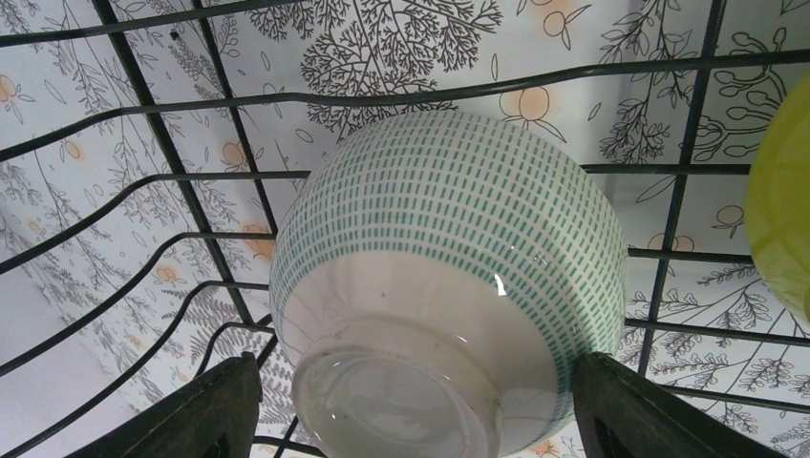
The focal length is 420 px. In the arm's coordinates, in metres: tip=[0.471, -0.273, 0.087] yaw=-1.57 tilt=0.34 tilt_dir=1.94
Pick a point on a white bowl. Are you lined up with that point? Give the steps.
White bowl: at (448, 267)
Where the gripper would land: (414, 377)
Offset right in the image: about 0.005 m
Offset up in the image: about 0.027 m
Image right, in the arm's axes = (cos(yaw), sin(yaw)) = (cos(-1.57), sin(-1.57)) = (0.001, -1.000)
Image up, in the arm's axes = (-sin(yaw), cos(yaw)) = (1.000, 0.001)
Move = offset right * image right + offset up * image up = 0.005 * (0.001, -1.000) + 0.027 * (1.000, 0.001) = (0.027, -0.005) m
Target = tip + move = (0.471, -0.273) + (0.027, -0.005) = (0.498, -0.278) m
Length of the move = sqrt(0.027^2 + (-0.005)^2) = 0.027 m
Lined up (within 0.02 m)? 0.027 >= 0.02, so no
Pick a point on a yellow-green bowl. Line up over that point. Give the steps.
Yellow-green bowl: at (778, 204)
Where the gripper would land: (414, 377)
Offset right in the image: about 0.070 m
Offset up in the image: about 0.035 m
Image right, in the arm's axes = (cos(yaw), sin(yaw)) = (cos(-1.57), sin(-1.57)) = (0.001, -1.000)
Image up, in the arm's axes = (-sin(yaw), cos(yaw)) = (1.000, 0.001)
Move = offset right * image right + offset up * image up = 0.070 * (0.001, -1.000) + 0.035 * (1.000, 0.001) = (0.035, -0.070) m
Target = tip + move = (0.471, -0.273) + (0.035, -0.070) = (0.506, -0.343) m
Length of the move = sqrt(0.035^2 + (-0.070)^2) = 0.078 m
Lined up to begin with (within 0.02 m)? 0.078 >= 0.02, so no
